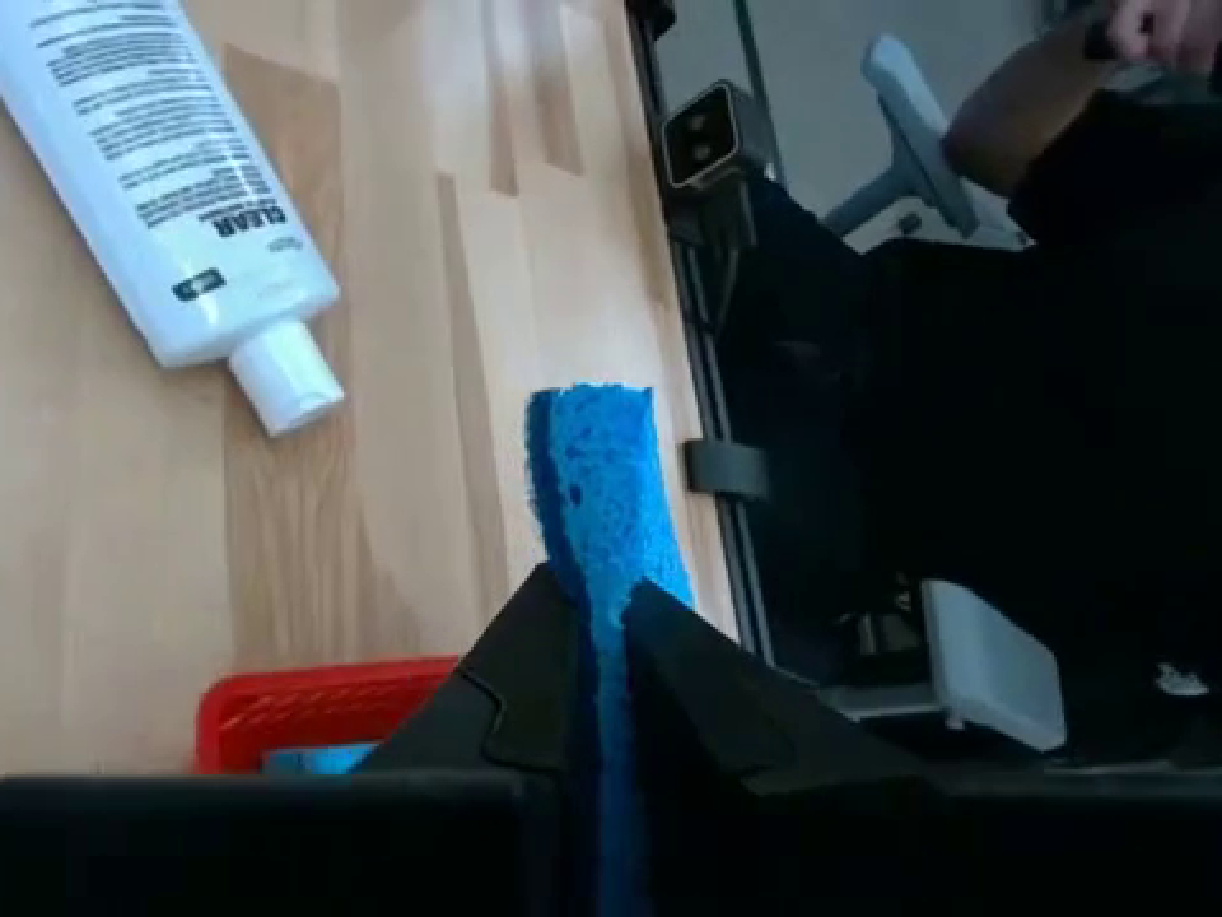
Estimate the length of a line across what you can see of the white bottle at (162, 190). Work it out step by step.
True span ≈ 6.1 cm
Edge pixels: (86, 236), (252, 138)
Span in the image = √((252 − 86)² + (236 − 138)²) = 193 px
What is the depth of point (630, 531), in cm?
9.6
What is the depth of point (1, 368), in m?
0.230
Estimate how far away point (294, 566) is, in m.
0.264
